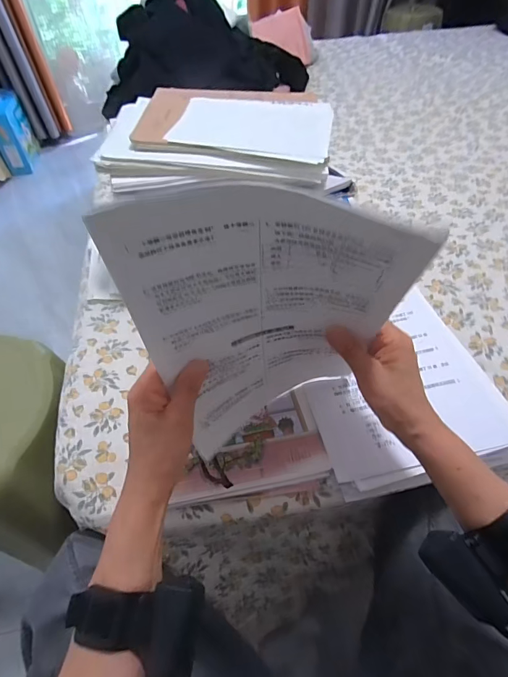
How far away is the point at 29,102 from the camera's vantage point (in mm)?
2019

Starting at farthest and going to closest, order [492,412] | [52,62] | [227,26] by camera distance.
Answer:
1. [52,62]
2. [227,26]
3. [492,412]

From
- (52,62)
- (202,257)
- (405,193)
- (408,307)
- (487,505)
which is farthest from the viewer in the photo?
(52,62)

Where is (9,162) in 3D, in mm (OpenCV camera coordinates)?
(-1224, -883, 1937)

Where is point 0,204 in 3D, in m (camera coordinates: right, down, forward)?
(-1.222, -0.649, 1.868)

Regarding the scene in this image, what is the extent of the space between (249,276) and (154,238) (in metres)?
0.082

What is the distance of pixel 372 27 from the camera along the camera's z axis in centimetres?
203.8

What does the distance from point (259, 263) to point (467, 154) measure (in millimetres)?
882

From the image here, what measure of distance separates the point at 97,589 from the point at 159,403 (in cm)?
14.5

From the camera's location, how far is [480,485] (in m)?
0.308

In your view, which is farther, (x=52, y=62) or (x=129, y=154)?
(x=52, y=62)

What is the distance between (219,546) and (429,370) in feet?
1.139

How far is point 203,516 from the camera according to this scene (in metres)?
0.411

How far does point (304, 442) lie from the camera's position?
1.430ft

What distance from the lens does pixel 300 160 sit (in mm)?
492

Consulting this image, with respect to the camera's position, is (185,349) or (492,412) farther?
(492,412)

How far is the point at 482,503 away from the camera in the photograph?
0.999 ft

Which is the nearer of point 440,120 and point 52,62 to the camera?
point 440,120

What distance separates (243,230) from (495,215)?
2.308ft

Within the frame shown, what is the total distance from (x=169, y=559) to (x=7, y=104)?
7.632 feet

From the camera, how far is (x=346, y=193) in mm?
583

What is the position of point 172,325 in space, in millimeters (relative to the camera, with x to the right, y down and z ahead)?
(-67, -10, 315)

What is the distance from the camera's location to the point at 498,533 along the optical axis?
300 mm
